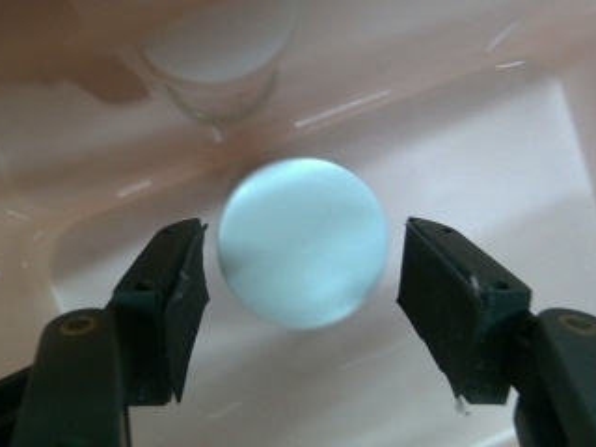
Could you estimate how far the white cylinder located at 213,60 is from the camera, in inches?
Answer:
~5.4 inches
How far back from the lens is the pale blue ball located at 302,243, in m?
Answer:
~0.094 meters
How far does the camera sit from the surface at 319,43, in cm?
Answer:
~14.4 centimeters
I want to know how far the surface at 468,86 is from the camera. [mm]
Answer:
~155 millimeters
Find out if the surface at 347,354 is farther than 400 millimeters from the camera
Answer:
no
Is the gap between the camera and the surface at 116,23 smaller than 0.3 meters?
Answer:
yes
